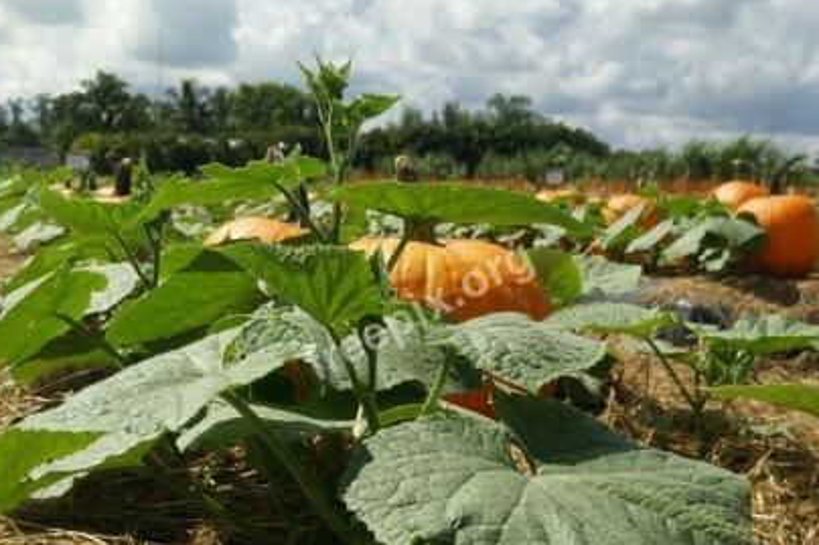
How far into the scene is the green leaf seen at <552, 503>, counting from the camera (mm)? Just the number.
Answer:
808
